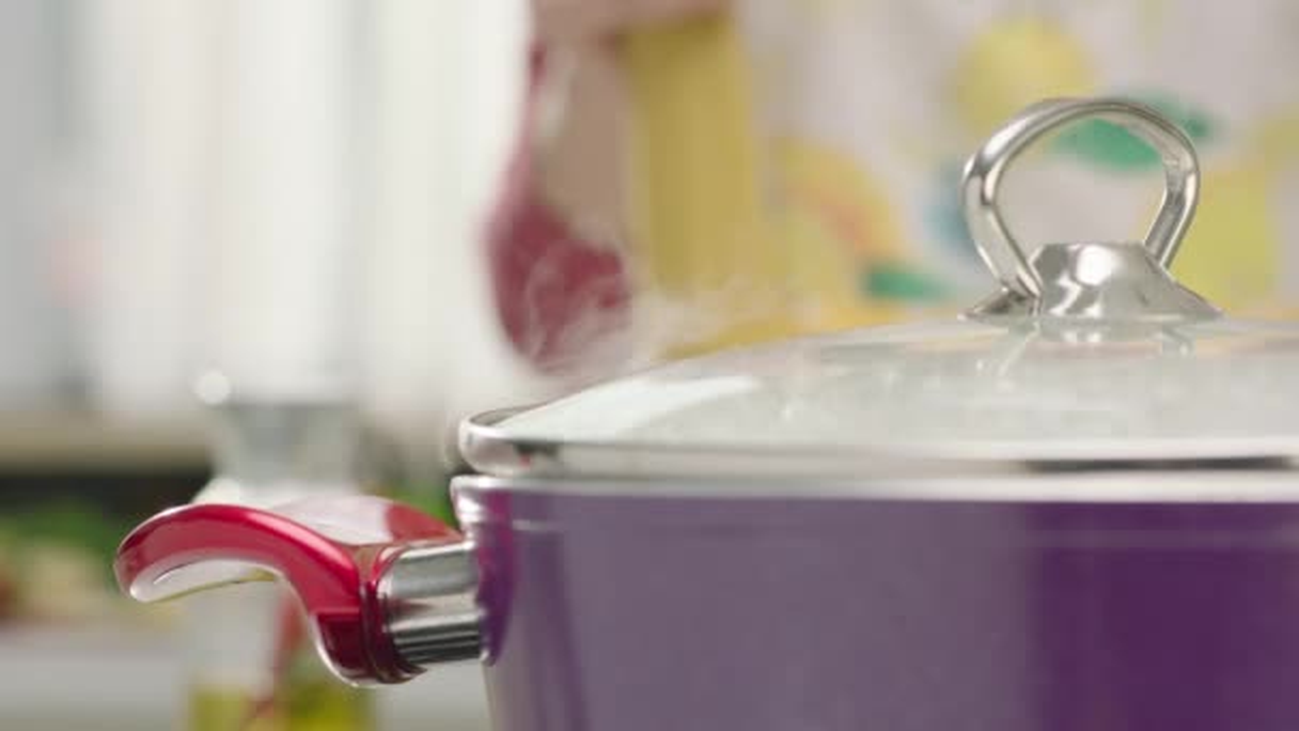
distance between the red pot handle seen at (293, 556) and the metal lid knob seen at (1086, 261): 0.198 m
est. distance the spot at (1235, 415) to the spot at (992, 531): 0.060 m
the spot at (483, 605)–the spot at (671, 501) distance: 0.063 m
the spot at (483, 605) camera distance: 0.778 m
